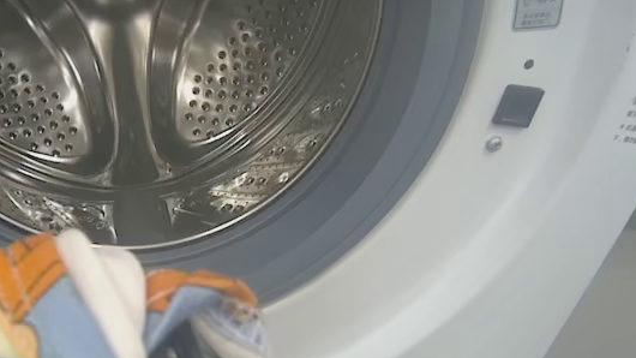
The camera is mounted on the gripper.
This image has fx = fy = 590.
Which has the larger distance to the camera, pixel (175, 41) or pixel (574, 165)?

pixel (175, 41)

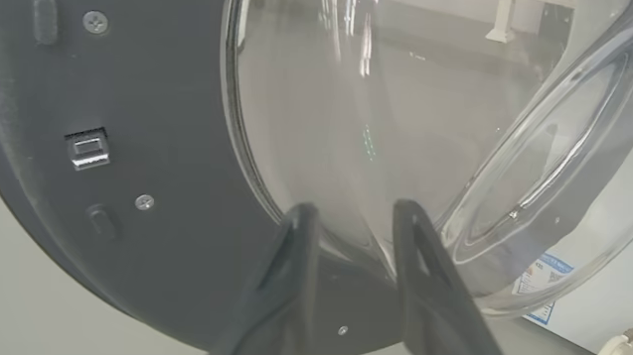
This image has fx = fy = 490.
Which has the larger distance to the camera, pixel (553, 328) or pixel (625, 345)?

pixel (553, 328)

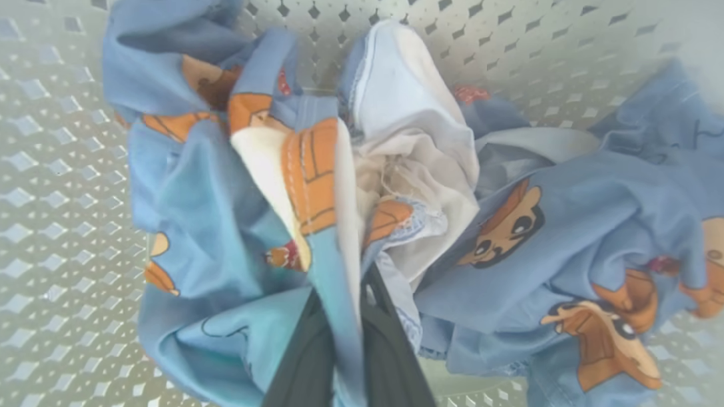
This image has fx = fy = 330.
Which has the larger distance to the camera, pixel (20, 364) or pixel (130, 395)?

pixel (130, 395)

